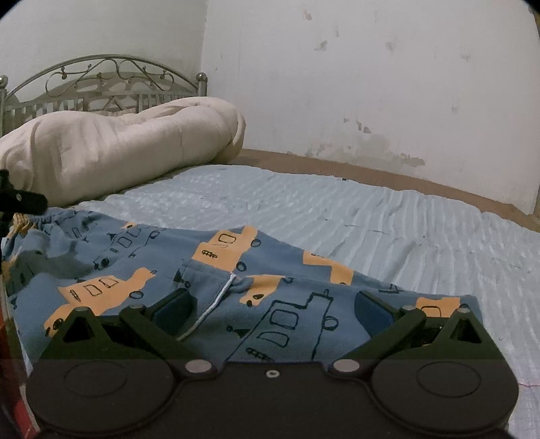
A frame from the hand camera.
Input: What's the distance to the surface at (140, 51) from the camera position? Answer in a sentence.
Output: The depth is 1.122 m.
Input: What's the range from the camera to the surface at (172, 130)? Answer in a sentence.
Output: It's 0.556 m away.
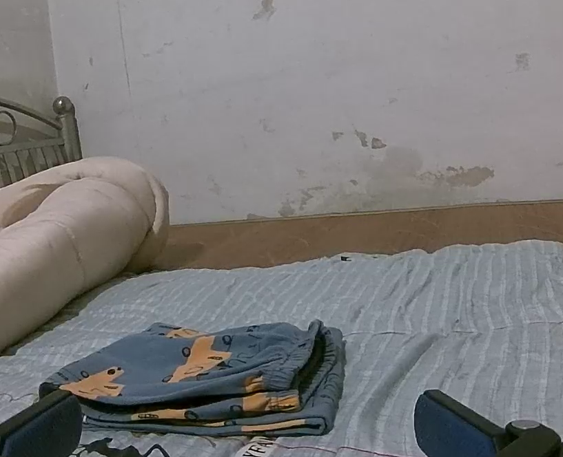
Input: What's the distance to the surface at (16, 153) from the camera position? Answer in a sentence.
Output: The depth is 1.728 m.
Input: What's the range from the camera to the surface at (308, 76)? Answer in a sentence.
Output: It's 1.575 m away.
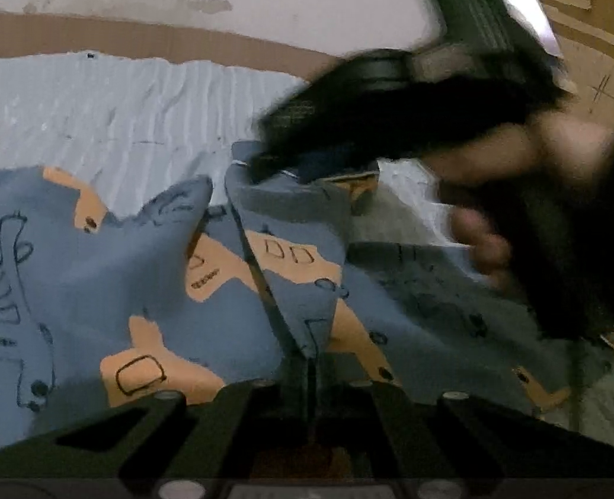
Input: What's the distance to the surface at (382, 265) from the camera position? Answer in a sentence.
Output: The depth is 0.265 m.
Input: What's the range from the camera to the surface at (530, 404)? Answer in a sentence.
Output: It's 0.191 m away.
